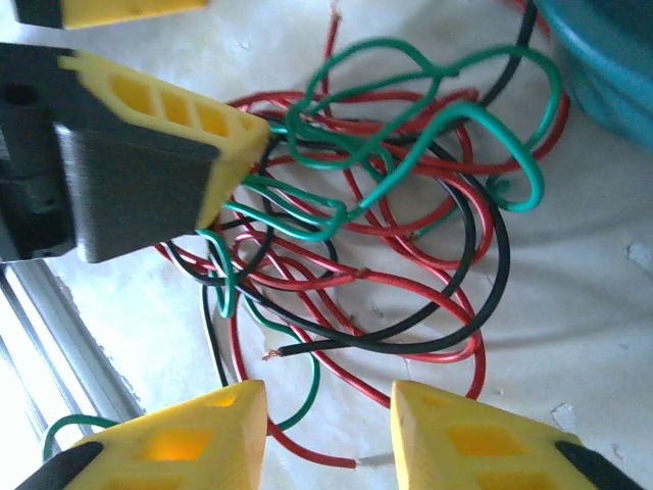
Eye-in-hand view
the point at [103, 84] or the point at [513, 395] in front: the point at [103, 84]
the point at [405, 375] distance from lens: 5.8 in
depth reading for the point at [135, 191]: 4.0 in
